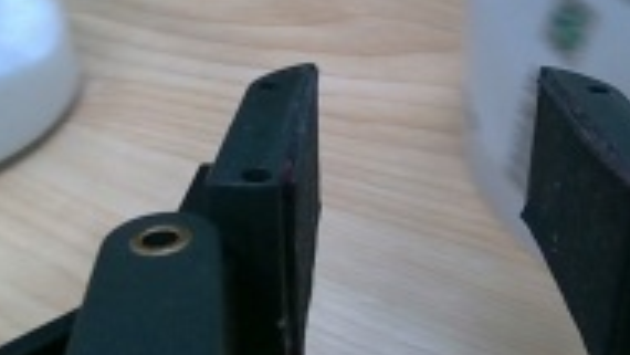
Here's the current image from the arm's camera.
As for the point at x=346, y=71 and the point at x=436, y=210, the farther away is the point at x=346, y=71.
Measured point to point, the point at x=41, y=320 and the point at x=4, y=114 are 5.9 centimeters apart.
Between the point at x=71, y=131 and the point at x=618, y=170, the distance is 17.0 centimeters.
The estimated depth of the point at x=4, y=114 from the camera is 19.3 centimeters.
The distance from the camera to the point at x=585, y=134 comes out to 8.5 centimeters.
The distance from the point at x=346, y=71 to the point at x=436, y=210 is 6.3 centimeters.
